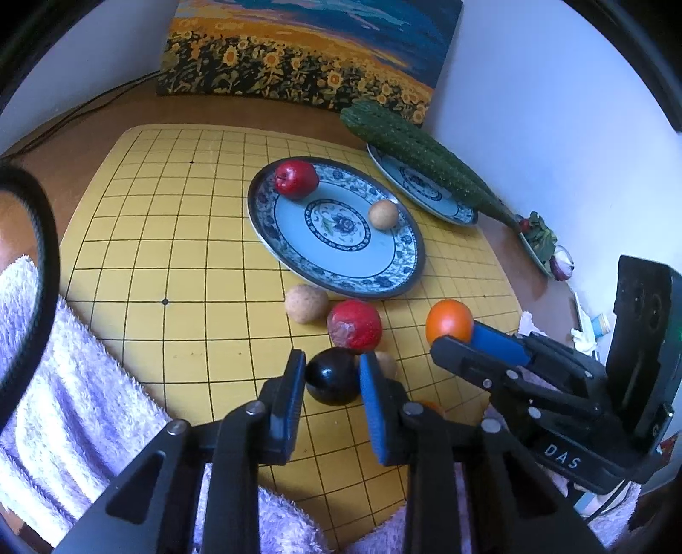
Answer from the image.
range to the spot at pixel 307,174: 7 in
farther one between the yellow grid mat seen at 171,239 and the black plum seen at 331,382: the yellow grid mat
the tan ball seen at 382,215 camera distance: 8 in
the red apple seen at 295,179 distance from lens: 7 in
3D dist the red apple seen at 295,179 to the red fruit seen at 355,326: 4 in
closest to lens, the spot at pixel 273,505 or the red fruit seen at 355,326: the spot at pixel 273,505
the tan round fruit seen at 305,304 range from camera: 5 in
